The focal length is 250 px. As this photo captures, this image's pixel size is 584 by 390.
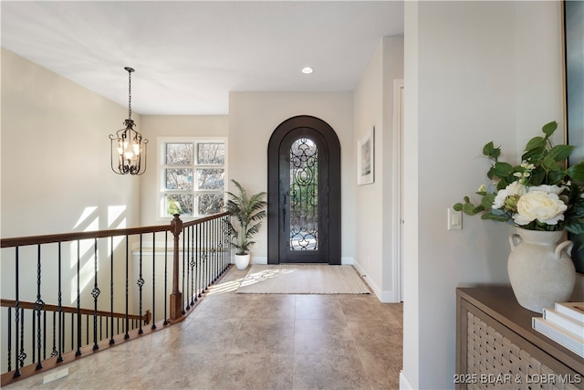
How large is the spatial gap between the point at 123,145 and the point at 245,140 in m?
1.74

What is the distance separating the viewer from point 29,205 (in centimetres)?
305

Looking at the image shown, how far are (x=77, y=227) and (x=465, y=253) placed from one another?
4.84m

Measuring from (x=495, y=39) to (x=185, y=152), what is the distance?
531 centimetres

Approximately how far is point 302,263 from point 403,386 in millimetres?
2726

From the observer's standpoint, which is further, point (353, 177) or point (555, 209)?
point (353, 177)

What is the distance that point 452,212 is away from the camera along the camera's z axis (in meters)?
1.25

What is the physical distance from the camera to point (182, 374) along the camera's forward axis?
5.31 feet

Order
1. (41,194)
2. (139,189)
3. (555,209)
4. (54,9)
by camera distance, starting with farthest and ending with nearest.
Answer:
(139,189) → (41,194) → (54,9) → (555,209)

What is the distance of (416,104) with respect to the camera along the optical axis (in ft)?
4.17

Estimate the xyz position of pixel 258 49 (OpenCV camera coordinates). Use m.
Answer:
(-0.39, -1.68, 2.88)

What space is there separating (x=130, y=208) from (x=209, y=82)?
3.09 meters

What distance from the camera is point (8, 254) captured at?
2.75 m

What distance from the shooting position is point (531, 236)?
0.97m

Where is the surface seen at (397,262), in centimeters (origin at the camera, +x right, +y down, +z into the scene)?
(114, 73, 268)

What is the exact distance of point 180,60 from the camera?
3117 millimetres

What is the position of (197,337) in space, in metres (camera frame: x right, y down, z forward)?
(-0.77, 1.17, 2.03)

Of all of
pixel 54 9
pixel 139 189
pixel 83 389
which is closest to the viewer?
pixel 83 389

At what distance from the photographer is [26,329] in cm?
297

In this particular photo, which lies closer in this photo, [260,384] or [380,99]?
[260,384]

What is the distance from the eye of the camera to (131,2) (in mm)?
2154

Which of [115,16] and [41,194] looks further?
[41,194]

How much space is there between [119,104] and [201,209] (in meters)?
2.50
